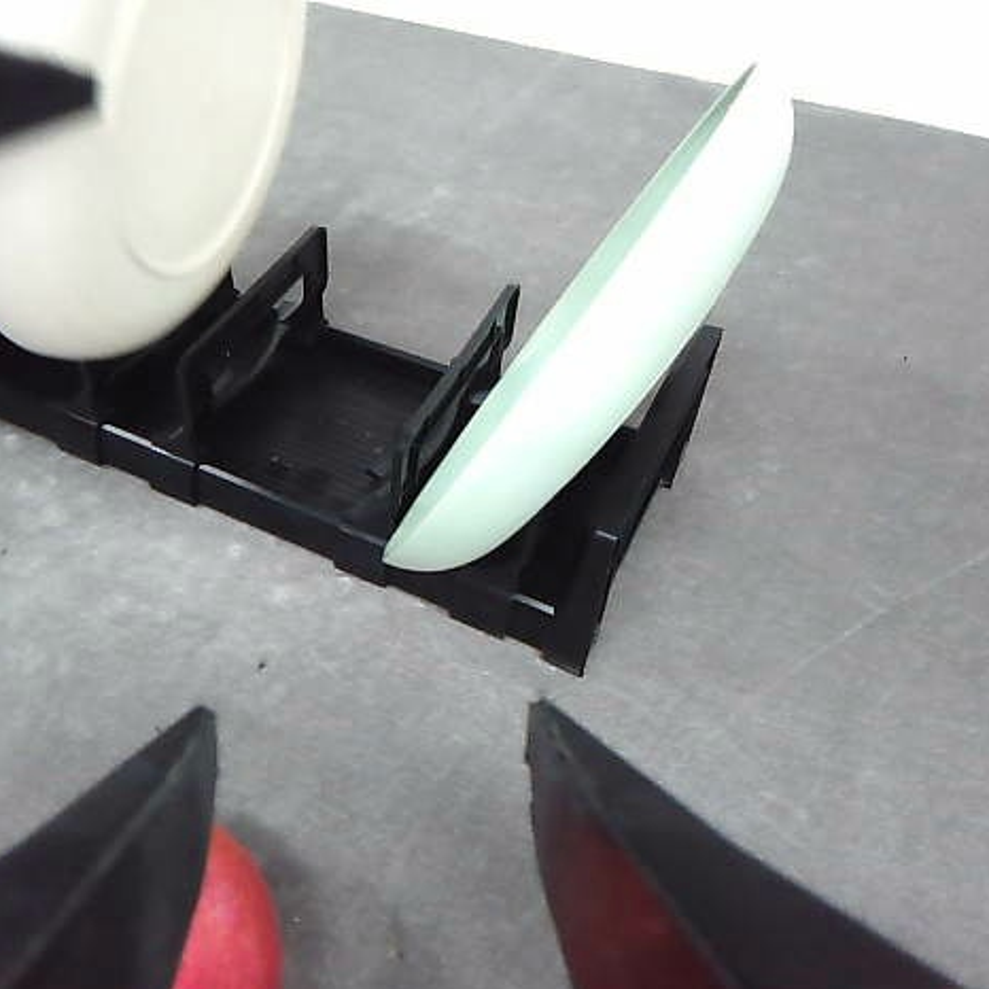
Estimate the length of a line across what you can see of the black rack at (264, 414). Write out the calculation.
Actual span ≈ 13.0 cm
Edges: (205, 504), (324, 229)
Span in the image = √((324 − 205)² + (504 − 229)²) = 300 px
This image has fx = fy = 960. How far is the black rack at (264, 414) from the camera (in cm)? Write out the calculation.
Distance from the camera = focal length × actual span / span in the image = 960 × 13.0 / 300 = 41.6 cm
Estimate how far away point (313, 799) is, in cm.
32.5
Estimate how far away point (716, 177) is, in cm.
23.8
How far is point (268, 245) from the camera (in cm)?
53.8
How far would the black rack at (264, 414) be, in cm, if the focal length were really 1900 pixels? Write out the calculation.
Distance from the camera = focal length × actual span / span in the image = 1900 × 13.0 / 300 = 82.3 cm
